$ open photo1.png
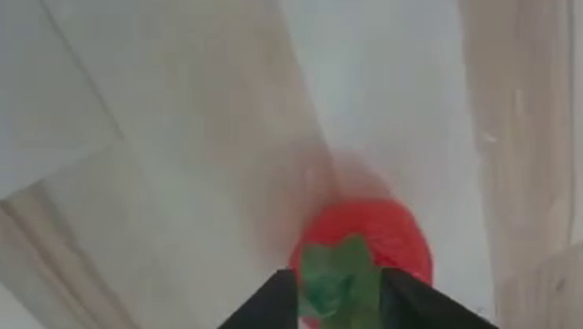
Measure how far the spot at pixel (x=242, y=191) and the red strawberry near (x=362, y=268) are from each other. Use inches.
1.5
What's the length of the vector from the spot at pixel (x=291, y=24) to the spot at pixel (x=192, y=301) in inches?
3.1
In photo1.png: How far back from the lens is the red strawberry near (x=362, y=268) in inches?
4.6
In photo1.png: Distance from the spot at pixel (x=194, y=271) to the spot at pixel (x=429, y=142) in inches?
3.0
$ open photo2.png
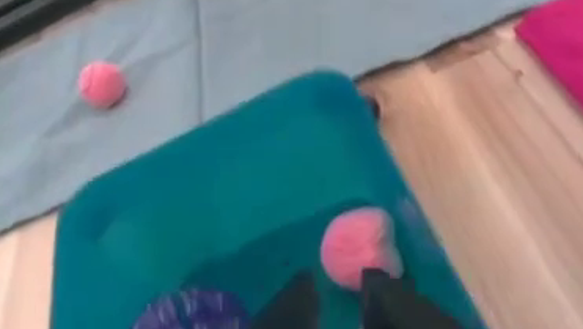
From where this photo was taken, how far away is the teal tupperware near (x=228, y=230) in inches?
9.2
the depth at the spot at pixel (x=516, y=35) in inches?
10.2
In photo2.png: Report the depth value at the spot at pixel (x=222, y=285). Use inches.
9.0
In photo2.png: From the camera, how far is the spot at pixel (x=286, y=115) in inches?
7.9
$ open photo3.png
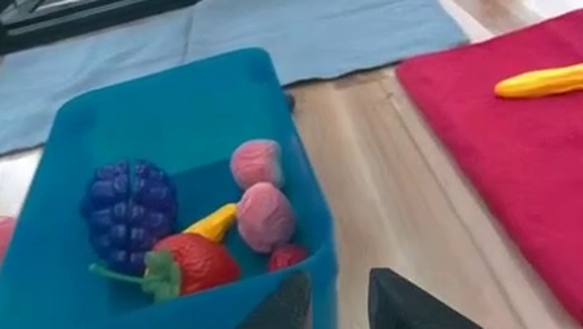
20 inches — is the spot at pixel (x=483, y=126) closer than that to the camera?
yes
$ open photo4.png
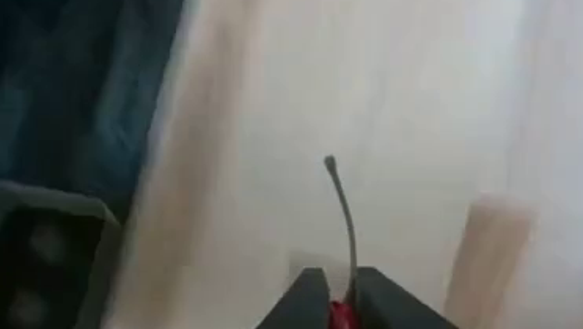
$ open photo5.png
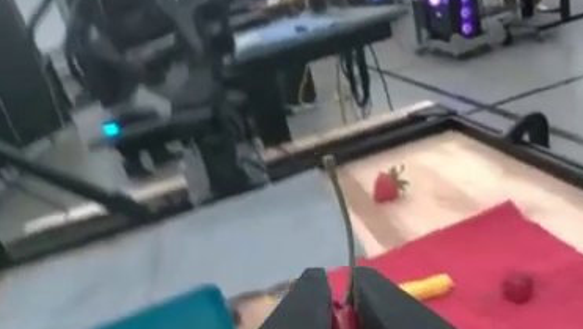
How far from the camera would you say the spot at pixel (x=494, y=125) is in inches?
28.9
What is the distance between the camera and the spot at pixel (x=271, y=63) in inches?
45.9
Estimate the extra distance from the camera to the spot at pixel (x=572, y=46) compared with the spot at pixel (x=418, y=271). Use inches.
136.3
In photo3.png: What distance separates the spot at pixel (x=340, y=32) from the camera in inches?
17.9
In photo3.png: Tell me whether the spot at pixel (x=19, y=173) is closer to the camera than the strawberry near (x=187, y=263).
no
